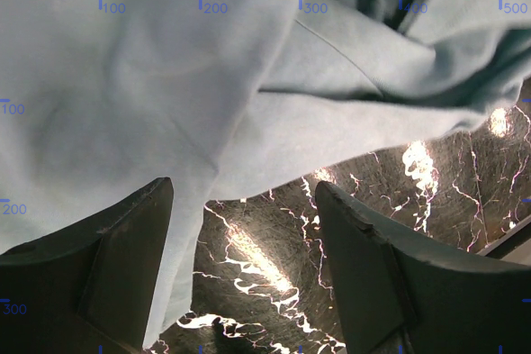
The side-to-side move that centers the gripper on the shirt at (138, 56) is 4.9 cm left.
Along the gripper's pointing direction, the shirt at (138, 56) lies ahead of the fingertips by 5.2 cm.
